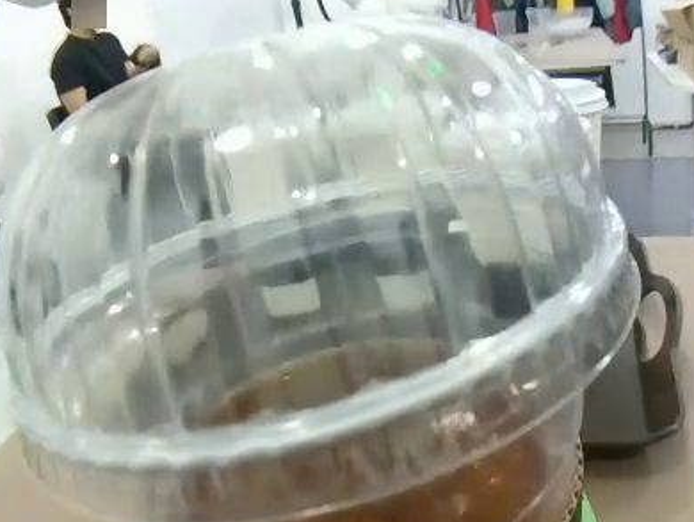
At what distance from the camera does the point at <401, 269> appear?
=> about 7.6 centimeters
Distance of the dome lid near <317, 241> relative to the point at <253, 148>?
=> about 1.5 centimeters
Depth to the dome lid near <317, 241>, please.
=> about 7.7 centimeters
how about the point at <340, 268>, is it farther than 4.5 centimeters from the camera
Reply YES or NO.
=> YES
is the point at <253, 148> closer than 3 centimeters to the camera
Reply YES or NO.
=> NO
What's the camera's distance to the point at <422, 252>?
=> about 7.6 centimeters
